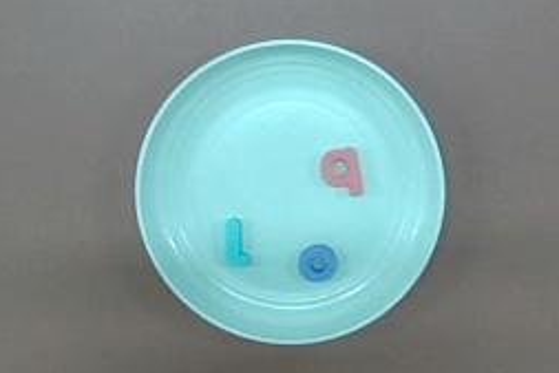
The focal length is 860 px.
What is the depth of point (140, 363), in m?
0.588
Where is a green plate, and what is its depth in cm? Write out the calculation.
Location: (292, 179)
Opposite edges: (135, 192), (443, 192)
Span in pixels = 443 − 135 = 308 px
True span ≈ 19.7 cm
Depth = focal length × true span ÷ span in pixels = 860 × 19.7 ÷ 308 = 55.0 cm
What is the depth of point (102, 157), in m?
0.568
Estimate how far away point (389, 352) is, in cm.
59.1
